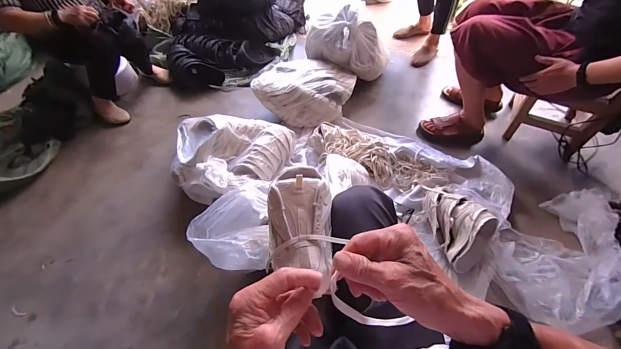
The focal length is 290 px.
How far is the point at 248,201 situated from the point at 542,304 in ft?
2.977

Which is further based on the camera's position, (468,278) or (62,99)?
(62,99)

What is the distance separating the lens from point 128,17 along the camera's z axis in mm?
1272

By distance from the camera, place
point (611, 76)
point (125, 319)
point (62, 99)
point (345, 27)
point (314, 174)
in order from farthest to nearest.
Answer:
point (62, 99)
point (345, 27)
point (125, 319)
point (611, 76)
point (314, 174)

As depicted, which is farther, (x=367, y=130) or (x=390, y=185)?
(x=367, y=130)

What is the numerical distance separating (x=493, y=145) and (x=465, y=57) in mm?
480

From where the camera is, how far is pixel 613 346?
0.828m

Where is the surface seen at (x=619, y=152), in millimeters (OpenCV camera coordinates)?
(1277, -92, 1194)

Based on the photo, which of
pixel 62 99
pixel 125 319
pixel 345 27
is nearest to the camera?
pixel 125 319

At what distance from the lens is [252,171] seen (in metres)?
1.090

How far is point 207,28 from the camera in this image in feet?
5.751

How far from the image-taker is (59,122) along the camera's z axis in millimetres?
1430

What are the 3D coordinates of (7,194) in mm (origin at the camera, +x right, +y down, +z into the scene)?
(-1276, 82, 1217)

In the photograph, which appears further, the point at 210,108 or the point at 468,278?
the point at 210,108

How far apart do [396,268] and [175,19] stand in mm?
2078

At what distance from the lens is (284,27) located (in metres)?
1.820

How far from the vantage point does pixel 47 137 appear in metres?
1.377

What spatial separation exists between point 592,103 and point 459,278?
0.818 metres

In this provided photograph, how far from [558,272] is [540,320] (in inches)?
6.25

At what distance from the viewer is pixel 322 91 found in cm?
130.1

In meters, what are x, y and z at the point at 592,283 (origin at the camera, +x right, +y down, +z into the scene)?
(0.827, 0.319, 0.847)

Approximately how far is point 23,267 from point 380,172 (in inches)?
53.25

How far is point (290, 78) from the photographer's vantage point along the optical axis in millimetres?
1341
